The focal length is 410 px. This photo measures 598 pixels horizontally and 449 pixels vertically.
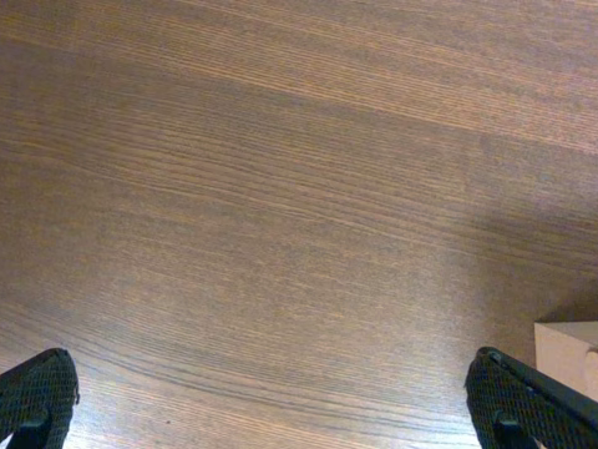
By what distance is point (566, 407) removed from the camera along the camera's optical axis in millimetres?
68

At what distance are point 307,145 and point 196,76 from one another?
11.5cm

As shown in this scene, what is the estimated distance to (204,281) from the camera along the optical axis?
34.8 centimetres

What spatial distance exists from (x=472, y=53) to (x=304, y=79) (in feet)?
0.48

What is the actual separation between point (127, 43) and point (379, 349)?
0.35 meters

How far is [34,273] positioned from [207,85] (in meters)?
0.23

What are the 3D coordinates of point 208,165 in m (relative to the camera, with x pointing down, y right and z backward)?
(-0.052, -0.079, -0.350)

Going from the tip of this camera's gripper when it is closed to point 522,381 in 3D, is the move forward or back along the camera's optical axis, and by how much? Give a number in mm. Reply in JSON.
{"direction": "back", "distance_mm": 17}

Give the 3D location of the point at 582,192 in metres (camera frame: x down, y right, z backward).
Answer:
(-0.027, 0.238, -0.350)

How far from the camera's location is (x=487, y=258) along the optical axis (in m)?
0.35

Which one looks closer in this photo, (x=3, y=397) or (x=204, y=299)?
(x=3, y=397)

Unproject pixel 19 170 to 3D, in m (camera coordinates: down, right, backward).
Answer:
(-0.049, -0.253, -0.350)

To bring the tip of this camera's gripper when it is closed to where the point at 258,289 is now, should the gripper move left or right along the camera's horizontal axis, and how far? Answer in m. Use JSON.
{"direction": "left", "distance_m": 0.029}

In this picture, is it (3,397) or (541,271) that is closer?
(3,397)

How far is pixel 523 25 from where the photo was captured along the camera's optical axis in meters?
0.35

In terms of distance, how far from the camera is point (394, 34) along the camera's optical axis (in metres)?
0.35

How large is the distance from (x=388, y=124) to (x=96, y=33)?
10.71 inches

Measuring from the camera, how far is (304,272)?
1.144ft

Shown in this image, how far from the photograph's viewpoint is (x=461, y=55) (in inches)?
13.86

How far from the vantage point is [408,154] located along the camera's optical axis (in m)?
0.35

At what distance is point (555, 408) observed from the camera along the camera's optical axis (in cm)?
7.0

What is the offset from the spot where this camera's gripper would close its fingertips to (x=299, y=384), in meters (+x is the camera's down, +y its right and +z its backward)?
(0.104, 0.006, -0.252)

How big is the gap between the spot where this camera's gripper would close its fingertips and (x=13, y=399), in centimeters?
5.2

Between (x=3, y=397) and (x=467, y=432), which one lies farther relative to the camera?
(x=467, y=432)

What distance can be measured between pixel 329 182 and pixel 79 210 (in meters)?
0.22
